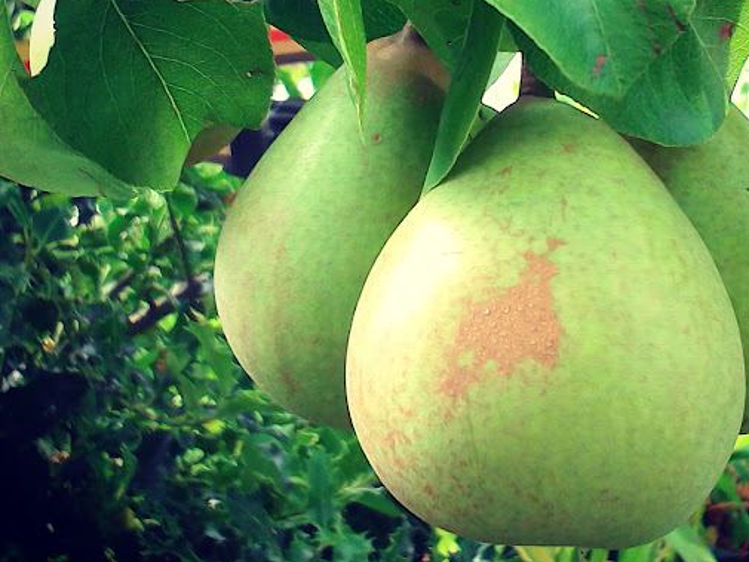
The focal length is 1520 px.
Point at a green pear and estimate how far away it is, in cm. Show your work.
Pixel: (548, 343)
Endpoints: (530, 98), (561, 543)
Size in the image = √((561 − 530)² + (543 − 98)²) = 446 px
Actual size ≈ 8.7 cm
Depth = focal length × actual size / size in the image = 1520 × 8.7 / 446 = 29.7 cm
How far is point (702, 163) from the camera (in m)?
0.357
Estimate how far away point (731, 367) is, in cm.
30.7
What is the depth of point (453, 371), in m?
0.292
